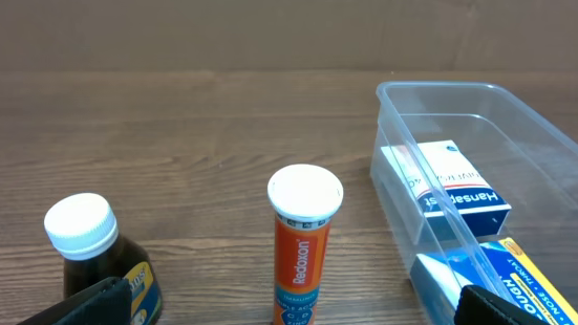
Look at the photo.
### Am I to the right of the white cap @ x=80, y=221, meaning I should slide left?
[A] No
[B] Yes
[B] Yes

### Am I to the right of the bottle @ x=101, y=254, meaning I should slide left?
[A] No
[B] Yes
[B] Yes

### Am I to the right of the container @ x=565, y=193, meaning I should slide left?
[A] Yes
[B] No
[B] No

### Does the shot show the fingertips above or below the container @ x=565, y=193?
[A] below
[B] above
[A] below

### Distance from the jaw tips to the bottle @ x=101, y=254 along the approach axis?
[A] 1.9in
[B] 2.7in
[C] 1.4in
[B] 2.7in

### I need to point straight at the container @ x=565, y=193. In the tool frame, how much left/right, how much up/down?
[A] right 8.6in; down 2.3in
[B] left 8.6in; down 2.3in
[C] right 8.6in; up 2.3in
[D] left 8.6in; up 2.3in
[A] right 8.6in; down 2.3in

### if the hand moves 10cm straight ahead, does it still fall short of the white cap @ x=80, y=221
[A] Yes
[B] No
[B] No

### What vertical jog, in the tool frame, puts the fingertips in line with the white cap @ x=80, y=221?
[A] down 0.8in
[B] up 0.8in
[A] down 0.8in

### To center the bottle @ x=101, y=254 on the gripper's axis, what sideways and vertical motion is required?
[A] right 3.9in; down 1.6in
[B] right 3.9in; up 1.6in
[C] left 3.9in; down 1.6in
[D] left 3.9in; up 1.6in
[C] left 3.9in; down 1.6in

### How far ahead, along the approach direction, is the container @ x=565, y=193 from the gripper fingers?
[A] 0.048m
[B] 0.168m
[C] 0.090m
[B] 0.168m

